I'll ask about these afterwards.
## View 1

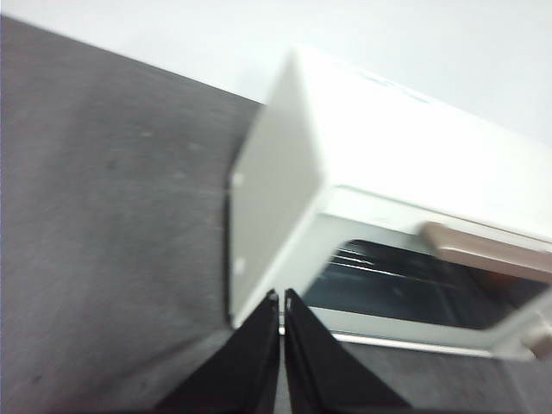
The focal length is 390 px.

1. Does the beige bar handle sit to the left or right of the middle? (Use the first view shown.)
right
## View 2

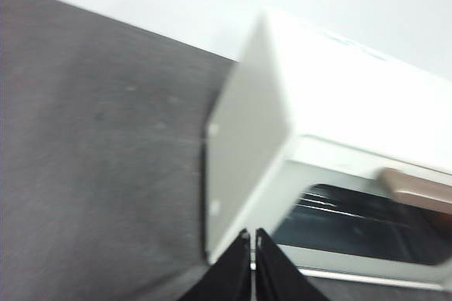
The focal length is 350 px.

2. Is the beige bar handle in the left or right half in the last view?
right
